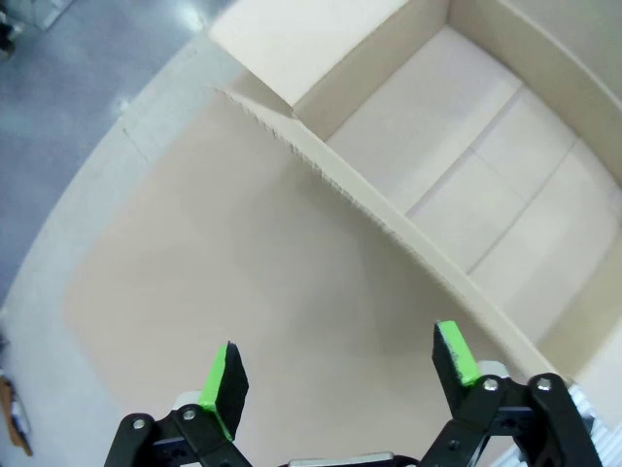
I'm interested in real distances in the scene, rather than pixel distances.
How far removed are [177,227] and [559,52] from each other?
49.0cm

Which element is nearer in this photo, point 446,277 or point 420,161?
point 446,277

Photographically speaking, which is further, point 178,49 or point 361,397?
point 178,49

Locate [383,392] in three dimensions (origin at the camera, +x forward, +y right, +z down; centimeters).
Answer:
(36.8, 8.3, 17.5)

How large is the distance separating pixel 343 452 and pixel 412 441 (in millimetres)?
84

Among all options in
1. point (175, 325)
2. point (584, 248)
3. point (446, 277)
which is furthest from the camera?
point (175, 325)

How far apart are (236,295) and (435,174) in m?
0.27

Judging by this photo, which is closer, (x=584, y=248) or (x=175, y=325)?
(x=584, y=248)

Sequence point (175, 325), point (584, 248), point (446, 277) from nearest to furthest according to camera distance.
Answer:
1. point (446, 277)
2. point (584, 248)
3. point (175, 325)

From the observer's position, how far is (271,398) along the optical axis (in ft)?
1.28

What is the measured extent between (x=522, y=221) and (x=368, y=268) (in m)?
0.18

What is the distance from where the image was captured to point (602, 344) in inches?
9.02

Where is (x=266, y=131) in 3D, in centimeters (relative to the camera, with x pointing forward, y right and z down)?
(41.0, -5.2, -12.8)

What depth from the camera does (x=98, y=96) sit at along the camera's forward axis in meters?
1.57

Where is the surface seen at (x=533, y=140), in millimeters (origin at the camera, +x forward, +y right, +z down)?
(347, 264, -116)

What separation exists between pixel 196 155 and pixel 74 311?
31.8cm

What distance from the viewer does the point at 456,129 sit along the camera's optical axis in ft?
1.19

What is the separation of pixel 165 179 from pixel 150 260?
10.8 cm

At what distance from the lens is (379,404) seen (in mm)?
368

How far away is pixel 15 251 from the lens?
5.420 feet

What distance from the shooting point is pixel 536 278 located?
0.34m

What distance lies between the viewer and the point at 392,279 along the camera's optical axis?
0.37m

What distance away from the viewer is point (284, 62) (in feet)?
0.94
